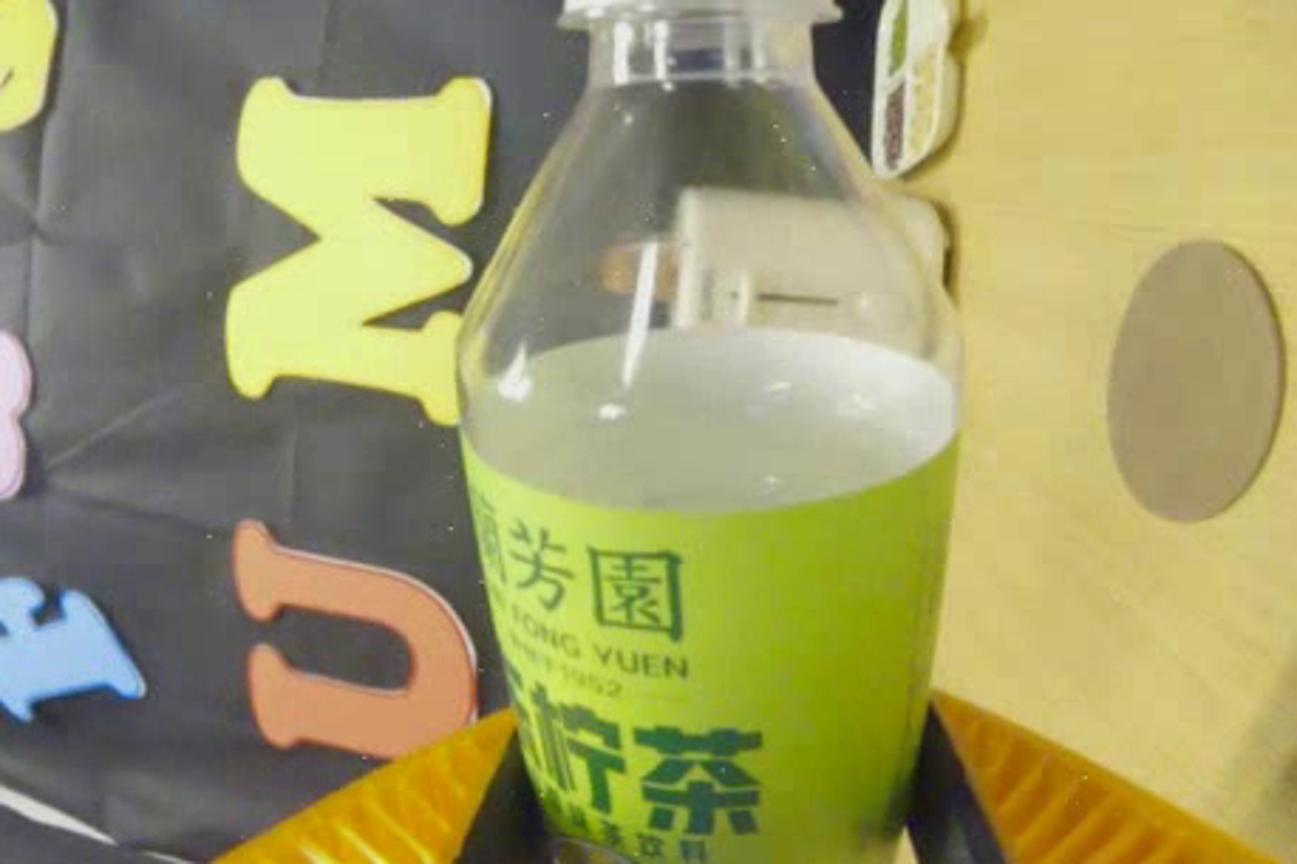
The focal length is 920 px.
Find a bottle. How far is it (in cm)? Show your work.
Pixel: (712, 324)
Endpoints: (465, 448), (952, 448)
Apparent span = 952 - 465 = 487 px
True span ≈ 5.5 cm
Distance from the camera = focal length · true span / apparent span = 920 · 5.5 / 487 = 10.4 cm
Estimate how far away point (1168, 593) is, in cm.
31.2
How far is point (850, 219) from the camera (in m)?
0.101
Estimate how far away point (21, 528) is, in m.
0.869
